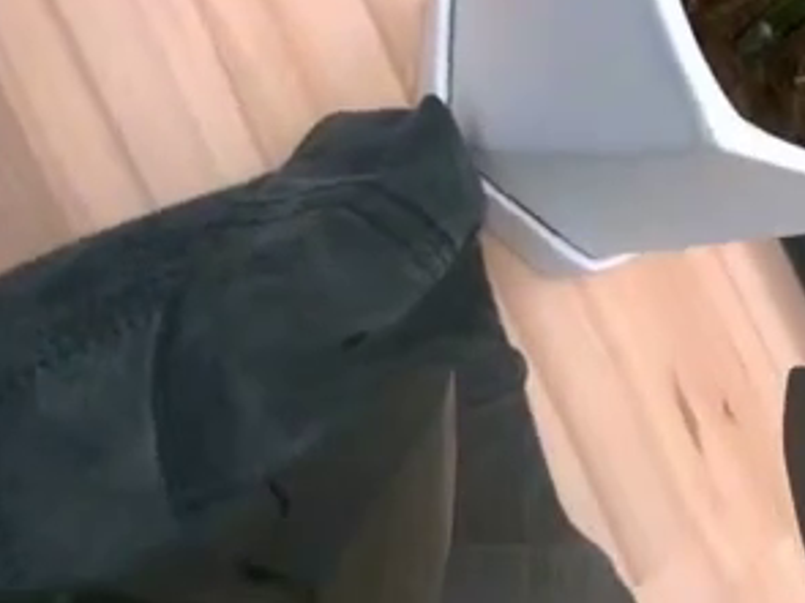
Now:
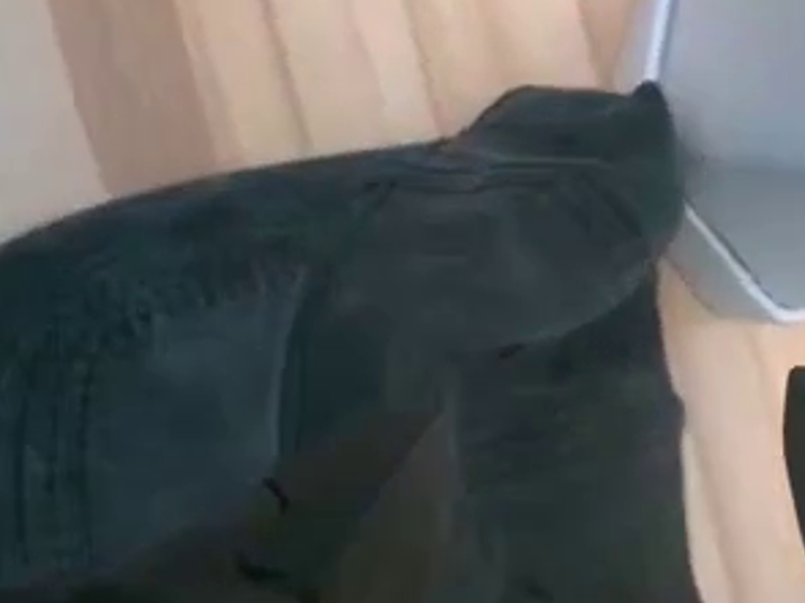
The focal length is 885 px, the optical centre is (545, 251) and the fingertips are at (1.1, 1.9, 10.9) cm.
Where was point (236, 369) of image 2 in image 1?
[110, 401]
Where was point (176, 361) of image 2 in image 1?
[59, 403]
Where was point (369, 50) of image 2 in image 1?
[191, 106]
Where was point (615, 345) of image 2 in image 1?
[455, 315]
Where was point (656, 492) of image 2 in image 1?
[511, 431]
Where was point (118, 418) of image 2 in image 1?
[17, 458]
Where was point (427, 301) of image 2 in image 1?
[261, 314]
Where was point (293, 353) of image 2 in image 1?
[158, 378]
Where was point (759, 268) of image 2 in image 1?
[568, 230]
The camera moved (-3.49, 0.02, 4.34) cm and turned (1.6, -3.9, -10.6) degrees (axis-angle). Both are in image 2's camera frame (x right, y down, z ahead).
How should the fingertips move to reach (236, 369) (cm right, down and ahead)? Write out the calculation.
Match in image 1: (110, 401)
Lens distortion: small
Without the rotation = (110, 401) rotated by (-1.6, 3.9, 10.6) degrees = (159, 346)
Disparity in x = 159 - 236 = -77 px
Pixels from centre = 159 - 545 = -386 px
Depth = (focal length · move right - pixels from centre · move ahead) / disparity = (885 · (-3.49) - (-386) · 4.34) / (-77) = (-3088.65 - (-1675.24)) / (-77) = -1413.41 / (-77) = 18.4 cm
Right of the camera = (x - centre x) · depth / focal length = (236 - 545) · 18.4 / 885 = -6.4 cm
Down from the camera = (y - centre y) · depth / focal length = (369 - 251) · 18.4 / 885 = 2.5 cm
From the fingertips = (right, down, depth) - fingertips = (-6.4, 2.5, 18.4) - (1.1, 1.9, 10.9) = (-7.5, 0.6, 7.5) cm
Between the fingers? no
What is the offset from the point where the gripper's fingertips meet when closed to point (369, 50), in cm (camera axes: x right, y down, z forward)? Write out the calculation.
Match in image 1: (191, 106)
Lens distortion: small
Without the rotation = (191, 106) rotated by (-1.6, 3.9, 10.6) degrees = (290, 79)
Disparity in x = 290 - 369 = -79 px
Pixels from centre = 290 - 545 = -255 px
Depth = (focal length · move right - pixels from centre · move ahead) / disparity = (885 · (-3.49) - (-255) · 4.34) / (-79) = (-3088.65 - (-1106.7)) / (-79) = -1981.95 / (-79) = 25.1 cm
Right of the camera = (x - centre x) · depth / focal length = (369 - 545) · 25.1 / 885 = -5.0 cm
Down from the camera = (y - centre y) · depth / focal length = (50 - 251) · 25.1 / 885 = -5.7 cm
From the fingertips = (right, down, depth) - fingertips = (-5.0, -5.7, 25.1) - (1.1, 1.9, 10.9) = (-6.1, -7.6, 14.2) cm
Between the fingers? no
